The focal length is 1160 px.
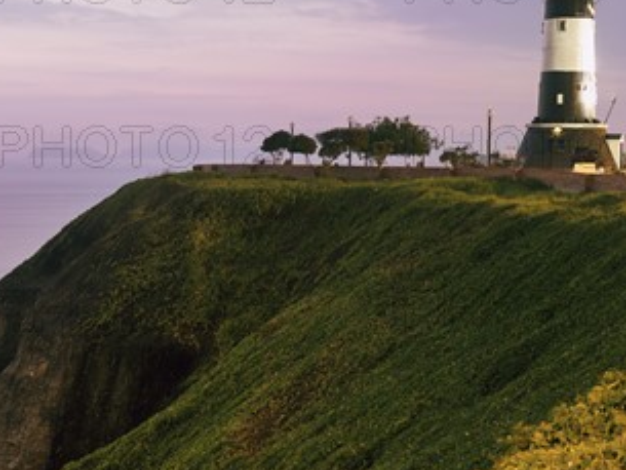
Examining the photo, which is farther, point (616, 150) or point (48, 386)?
point (616, 150)

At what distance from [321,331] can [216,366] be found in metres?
6.73

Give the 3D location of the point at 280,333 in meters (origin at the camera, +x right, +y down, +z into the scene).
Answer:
(-1.17, 3.47, 41.16)

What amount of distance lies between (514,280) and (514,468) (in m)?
17.2

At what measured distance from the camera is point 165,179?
6878 cm

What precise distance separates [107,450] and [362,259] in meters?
12.9

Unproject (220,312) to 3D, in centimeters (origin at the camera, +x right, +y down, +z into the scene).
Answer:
(-393, 332, 4943)

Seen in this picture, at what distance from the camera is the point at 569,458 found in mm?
15991

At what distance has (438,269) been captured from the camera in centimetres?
3871

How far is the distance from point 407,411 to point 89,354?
25.8 metres

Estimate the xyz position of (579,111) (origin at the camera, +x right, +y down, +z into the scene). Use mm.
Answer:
(17038, -7932, 76631)

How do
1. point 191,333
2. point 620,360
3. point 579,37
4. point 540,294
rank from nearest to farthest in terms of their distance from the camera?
point 620,360 < point 540,294 < point 191,333 < point 579,37

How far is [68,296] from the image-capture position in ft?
182

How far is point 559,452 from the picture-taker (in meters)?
16.6

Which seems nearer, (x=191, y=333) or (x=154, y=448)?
(x=154, y=448)

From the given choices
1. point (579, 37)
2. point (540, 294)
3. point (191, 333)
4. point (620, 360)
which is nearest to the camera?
point (620, 360)

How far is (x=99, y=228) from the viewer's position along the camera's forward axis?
66542mm

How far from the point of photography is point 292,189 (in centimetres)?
5885

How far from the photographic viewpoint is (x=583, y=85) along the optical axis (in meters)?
76.5

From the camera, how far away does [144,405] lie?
4690cm

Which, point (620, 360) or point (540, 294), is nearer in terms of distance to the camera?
point (620, 360)

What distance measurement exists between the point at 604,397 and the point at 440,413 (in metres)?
6.89

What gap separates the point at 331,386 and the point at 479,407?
28.7ft
